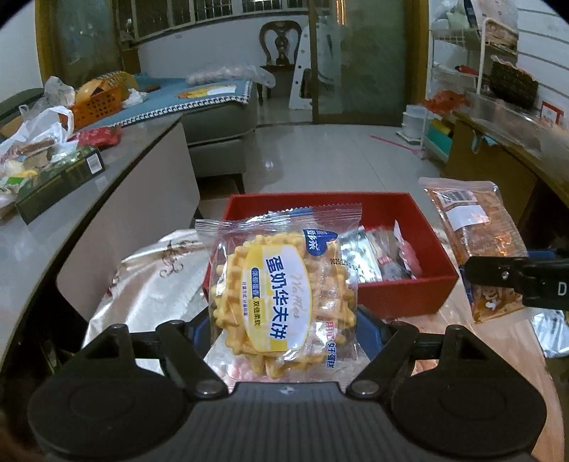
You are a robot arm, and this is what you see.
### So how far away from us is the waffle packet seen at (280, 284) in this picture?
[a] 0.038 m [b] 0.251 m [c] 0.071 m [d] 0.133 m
d

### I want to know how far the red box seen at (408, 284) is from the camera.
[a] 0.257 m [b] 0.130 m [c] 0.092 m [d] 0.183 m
a

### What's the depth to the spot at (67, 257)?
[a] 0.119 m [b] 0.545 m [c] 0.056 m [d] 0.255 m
d

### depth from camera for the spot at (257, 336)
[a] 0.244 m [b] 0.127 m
b

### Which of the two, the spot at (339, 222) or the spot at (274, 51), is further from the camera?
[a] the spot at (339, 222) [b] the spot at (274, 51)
b

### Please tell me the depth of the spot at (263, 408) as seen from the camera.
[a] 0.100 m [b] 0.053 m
b

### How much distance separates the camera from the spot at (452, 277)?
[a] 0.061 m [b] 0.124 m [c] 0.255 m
c

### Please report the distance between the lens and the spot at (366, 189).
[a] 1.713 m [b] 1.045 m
b

